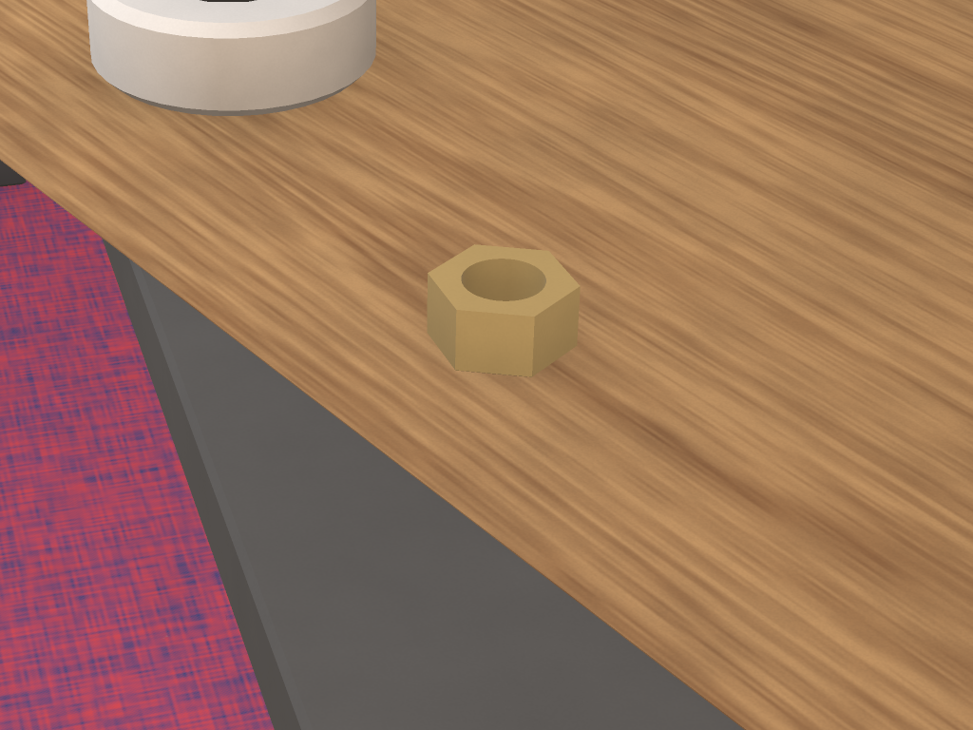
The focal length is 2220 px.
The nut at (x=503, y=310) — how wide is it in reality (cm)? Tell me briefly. The breadth of the nut at (x=503, y=310) is about 4.3 centimeters.
